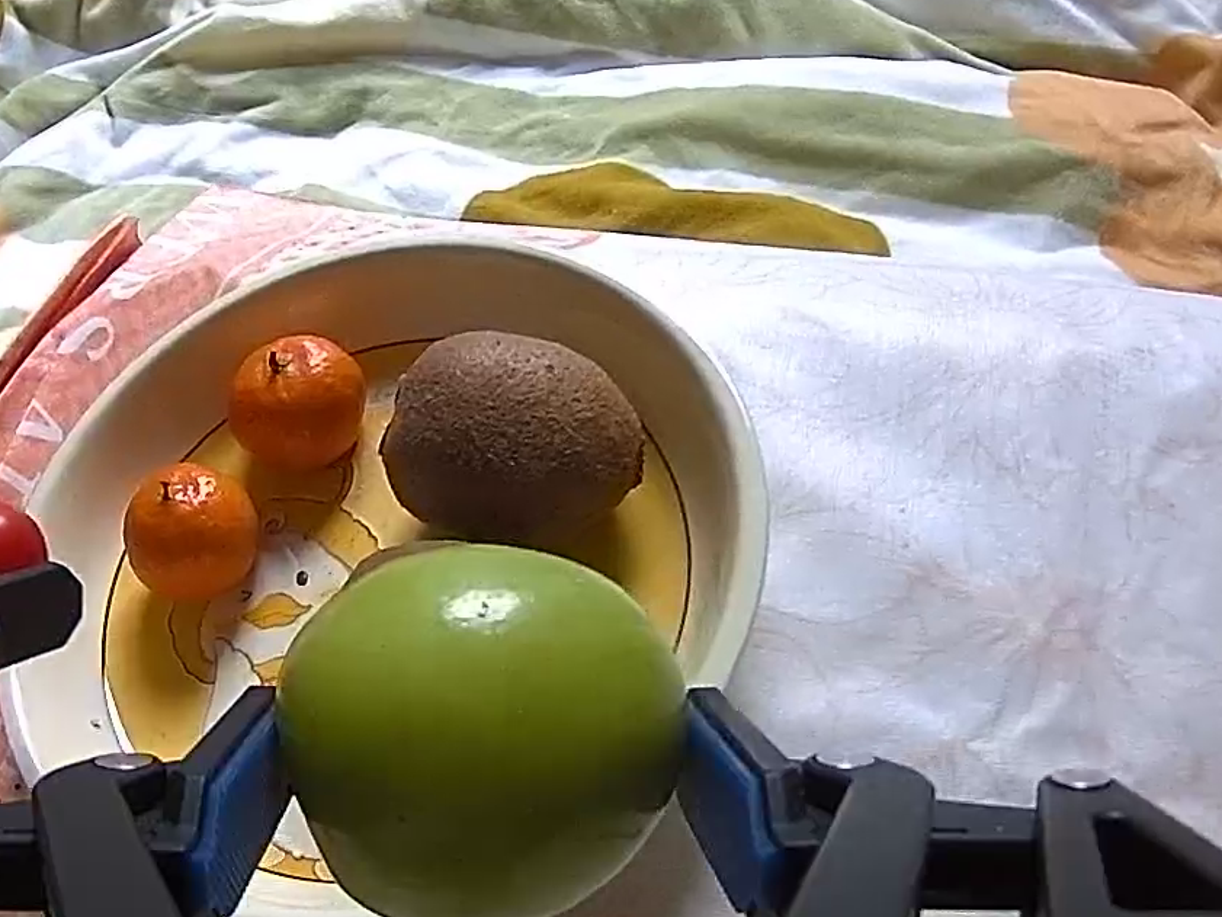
[request] width of the orange at (x=188, y=526) (cm)? Just the number.
[reply] 3.6
[request] Need the closer of the orange at (x=188, y=526) and the green apple to the camera.
[reply] green apple
[request] What's the straight distance from the orange at (x=188, y=526) over to the green apple at (x=478, y=711) (cm)? Just the number.
[reply] 17.5
